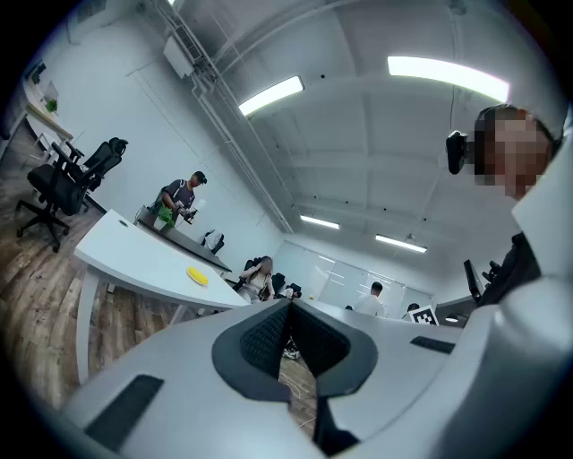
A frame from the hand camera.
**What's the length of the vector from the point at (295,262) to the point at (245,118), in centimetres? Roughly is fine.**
431

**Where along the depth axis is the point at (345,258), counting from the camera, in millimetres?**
4117

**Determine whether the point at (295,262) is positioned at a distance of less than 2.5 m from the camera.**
No

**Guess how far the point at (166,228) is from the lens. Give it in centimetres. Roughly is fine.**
122

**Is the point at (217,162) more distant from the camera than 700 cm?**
No

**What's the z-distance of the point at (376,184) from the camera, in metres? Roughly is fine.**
2.86

